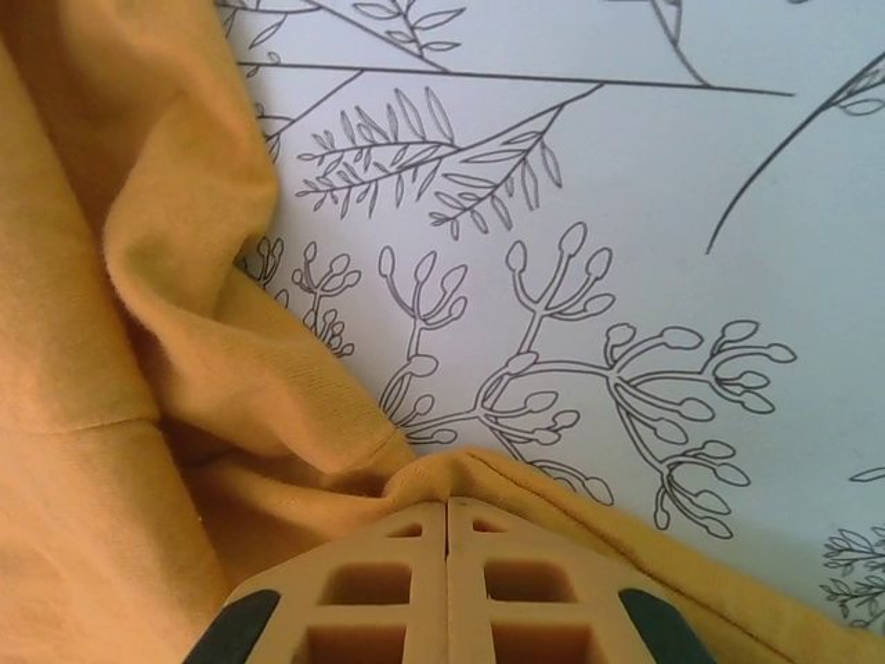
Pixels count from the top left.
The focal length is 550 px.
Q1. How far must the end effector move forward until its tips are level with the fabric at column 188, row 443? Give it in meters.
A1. 0.016m

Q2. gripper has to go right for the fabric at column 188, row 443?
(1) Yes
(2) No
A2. (2) No

